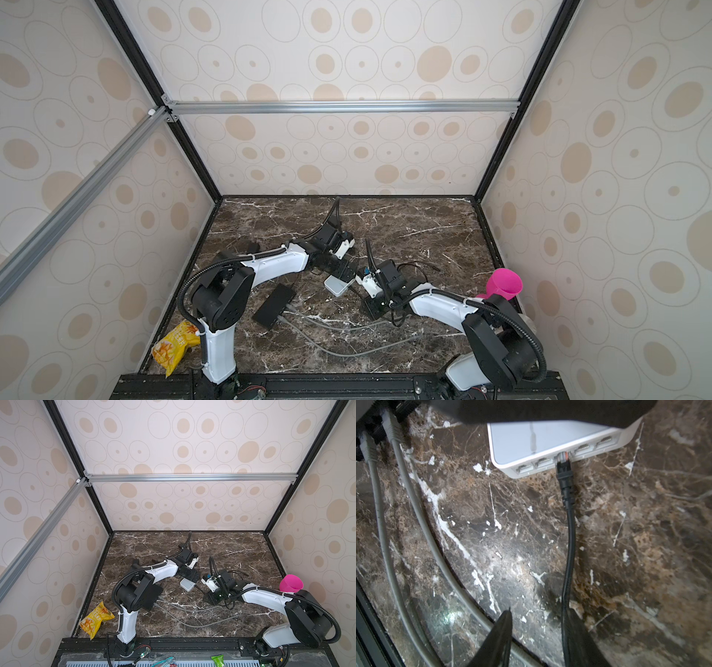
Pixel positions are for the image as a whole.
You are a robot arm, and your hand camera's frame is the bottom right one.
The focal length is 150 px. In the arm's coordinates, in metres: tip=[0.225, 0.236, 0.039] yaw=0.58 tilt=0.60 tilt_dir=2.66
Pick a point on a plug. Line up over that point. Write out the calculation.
Plug: at (564, 465)
Going straight down, the gripper lands at: (548, 600)
Offset right in the image ≈ 0.017 m
Offset up in the image ≈ 0.093 m
Image right, in the arm's axes = (cos(yaw), sin(yaw)) = (cos(0.58), sin(0.58)) = (0.836, 0.548)
Image up, in the arm's axes = (-sin(yaw), cos(yaw)) = (-0.548, 0.836)
Move = offset right × image right + offset up × image up = 0.017 × (0.836, 0.548) + 0.093 × (-0.548, 0.836) = (-0.037, 0.087) m
Goal = tip + move = (0.225, 0.236) + (-0.037, 0.087) = (0.188, 0.323) m
Length of the move = √((-0.037)² + 0.087²) = 0.095 m
Already lined up (within 0.02 m)? 0.095 ≥ 0.02, so no
